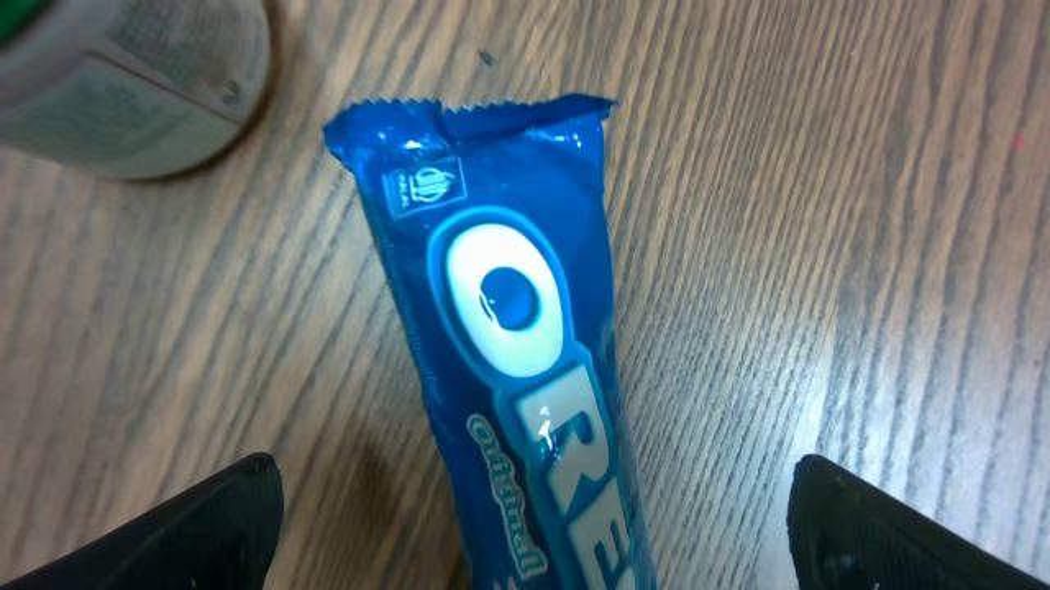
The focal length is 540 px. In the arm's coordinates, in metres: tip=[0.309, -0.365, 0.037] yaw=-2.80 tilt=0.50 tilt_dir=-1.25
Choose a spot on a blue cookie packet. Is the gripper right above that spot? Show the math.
Blue cookie packet: pixel (479, 177)
Where the gripper would land: (521, 482)
Error right in the picture ≈ -0.009 m
Error up in the picture ≈ 0.056 m
Picture right, in the arm's axes = (cos(yaw), sin(yaw)) = (cos(-2.80), sin(-2.80)) = (-0.942, -0.335)
Picture up, in the arm's axes = (-sin(yaw), cos(yaw)) = (0.335, -0.942)
Move = error right × picture right + error up × picture up = -0.009 × (-0.942, -0.335) + 0.056 × (0.335, -0.942) = (0.027, -0.050) m
Target = tip + move = (0.309, -0.365) + (0.027, -0.050) = (0.336, -0.415) m
Length of the move = √(0.027² + (-0.050)²) = 0.057 m
Lined up (within 0.02 m)? 0.057 ≥ 0.02, so no
